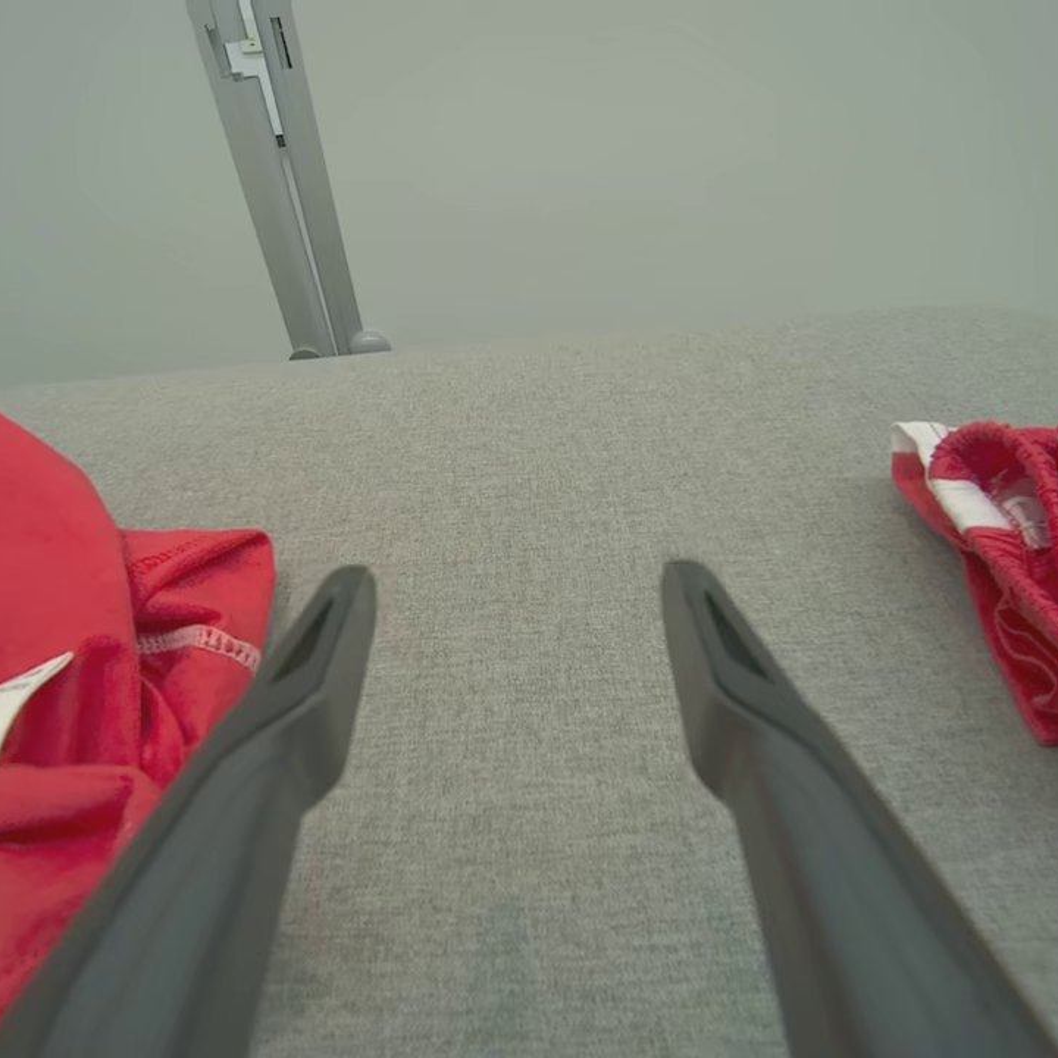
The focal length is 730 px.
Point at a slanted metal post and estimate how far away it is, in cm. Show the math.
Position in the image: (279, 178)
Edge pixels: (242, 187), (325, 164)
Span in pixels = sqrt((325 - 242)**2 + (187 - 164)**2) = 86 px
Actual span ~ 7.4 cm
Distance from the camera = focal length * actual span / span in pixels = 730 * 7.4 / 86 = 62.8 cm
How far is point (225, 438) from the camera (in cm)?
32.6
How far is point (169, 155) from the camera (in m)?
0.60
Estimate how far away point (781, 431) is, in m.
0.29
